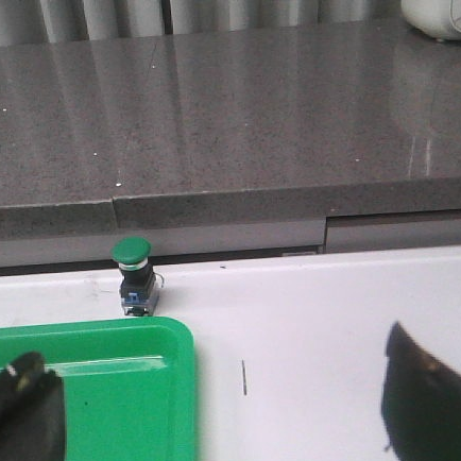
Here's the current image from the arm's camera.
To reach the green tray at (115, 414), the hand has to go left.
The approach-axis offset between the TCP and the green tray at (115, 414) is 0.254 metres.
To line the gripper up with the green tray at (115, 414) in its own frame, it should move 0.081 metres to the left and 0.211 metres down.
